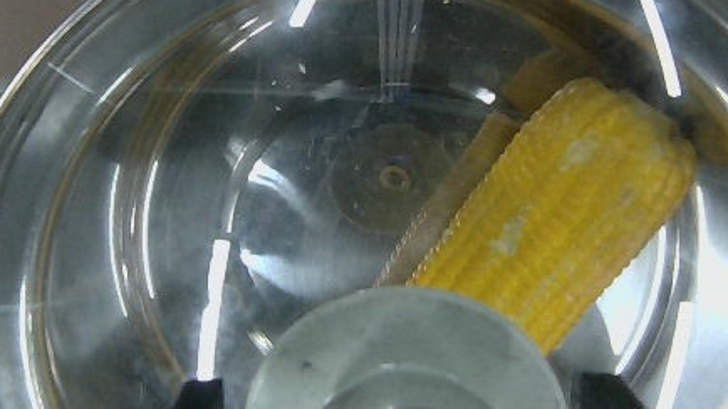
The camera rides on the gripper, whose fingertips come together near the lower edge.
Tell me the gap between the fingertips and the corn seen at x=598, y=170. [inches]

about 4.1in

